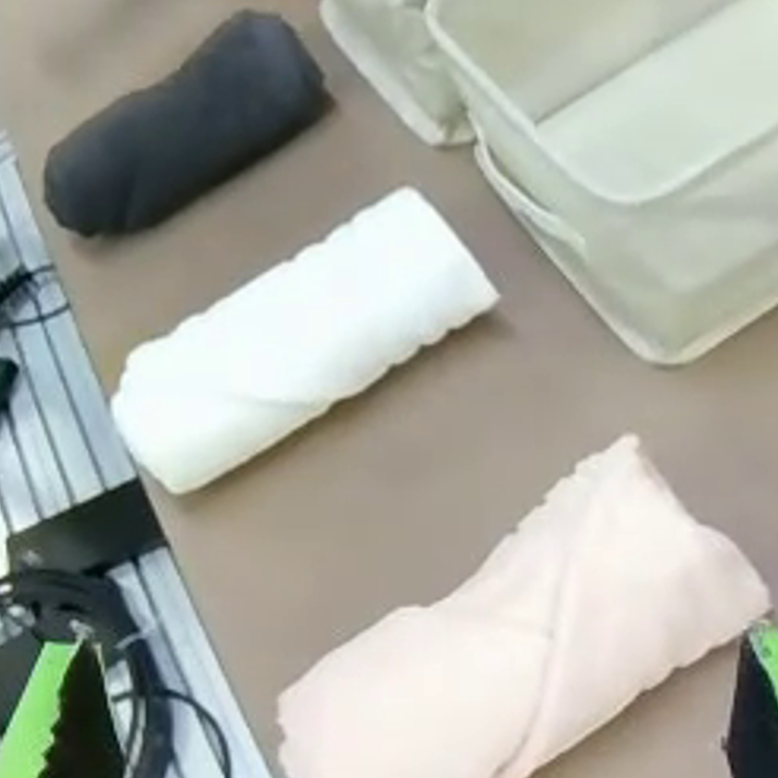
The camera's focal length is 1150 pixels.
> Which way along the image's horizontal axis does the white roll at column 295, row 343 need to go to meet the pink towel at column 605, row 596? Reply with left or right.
right
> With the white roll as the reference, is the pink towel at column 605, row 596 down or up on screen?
down
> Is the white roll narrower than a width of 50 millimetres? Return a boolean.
false
